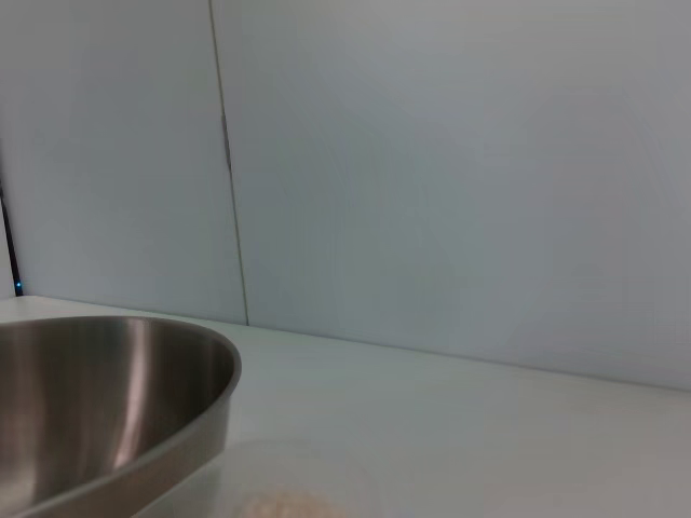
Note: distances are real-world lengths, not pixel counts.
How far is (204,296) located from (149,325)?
0.339 metres

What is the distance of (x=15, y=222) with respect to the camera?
2.714ft

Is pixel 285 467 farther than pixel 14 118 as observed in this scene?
No

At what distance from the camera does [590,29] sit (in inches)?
16.34

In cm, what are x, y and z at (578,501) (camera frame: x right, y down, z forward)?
(10.8, 11.6, 31.7)

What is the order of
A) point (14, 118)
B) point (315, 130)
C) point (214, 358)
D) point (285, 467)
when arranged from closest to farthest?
point (214, 358) < point (285, 467) < point (315, 130) < point (14, 118)

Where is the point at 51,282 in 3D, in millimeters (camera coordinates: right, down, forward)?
(-372, 27, 813)

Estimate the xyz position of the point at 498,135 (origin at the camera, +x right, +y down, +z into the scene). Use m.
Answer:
(0.102, -0.088, 0.461)

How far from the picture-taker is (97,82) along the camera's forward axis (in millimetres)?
681

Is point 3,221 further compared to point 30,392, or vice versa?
point 3,221

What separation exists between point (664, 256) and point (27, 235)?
0.722 meters

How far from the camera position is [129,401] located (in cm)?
33.4

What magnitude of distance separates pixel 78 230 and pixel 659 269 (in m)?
0.613

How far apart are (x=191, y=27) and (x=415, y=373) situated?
1.203ft

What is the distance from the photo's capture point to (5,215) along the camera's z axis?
2.725 ft

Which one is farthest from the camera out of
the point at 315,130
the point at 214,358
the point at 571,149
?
the point at 315,130

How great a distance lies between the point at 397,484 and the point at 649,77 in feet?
0.933

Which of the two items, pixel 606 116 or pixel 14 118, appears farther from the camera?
pixel 14 118

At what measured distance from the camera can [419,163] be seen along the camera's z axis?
49.9 cm

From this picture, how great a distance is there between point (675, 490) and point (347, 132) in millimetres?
340

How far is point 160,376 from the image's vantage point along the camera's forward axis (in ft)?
1.073

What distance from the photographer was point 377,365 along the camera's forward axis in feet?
1.694

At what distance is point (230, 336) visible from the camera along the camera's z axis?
0.619m
